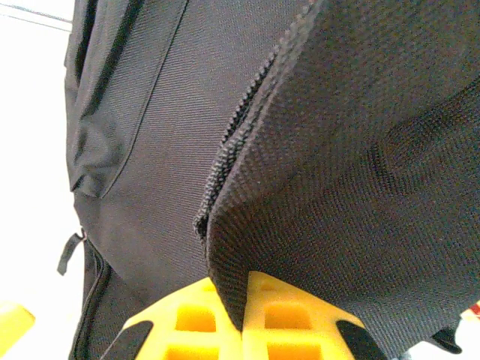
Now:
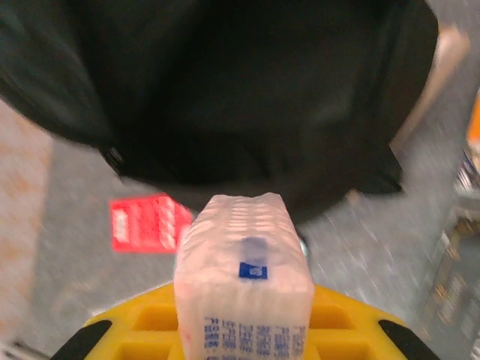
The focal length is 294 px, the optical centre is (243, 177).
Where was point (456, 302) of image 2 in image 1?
out of view
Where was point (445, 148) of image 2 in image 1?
out of view
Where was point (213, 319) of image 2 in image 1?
moved
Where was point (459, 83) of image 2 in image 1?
out of view
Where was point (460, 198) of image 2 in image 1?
out of view
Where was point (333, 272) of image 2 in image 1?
out of view
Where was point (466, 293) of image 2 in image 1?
out of view
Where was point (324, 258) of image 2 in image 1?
out of view
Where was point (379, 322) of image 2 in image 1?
on the gripper
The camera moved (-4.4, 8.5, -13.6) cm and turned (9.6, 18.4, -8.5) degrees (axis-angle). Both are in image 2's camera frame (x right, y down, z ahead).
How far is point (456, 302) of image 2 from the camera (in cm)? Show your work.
In image 1: out of view, so can't triangulate
Depth: about 23.5 cm
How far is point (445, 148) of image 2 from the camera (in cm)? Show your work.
In image 1: out of view, so can't triangulate
Depth: about 26.7 cm
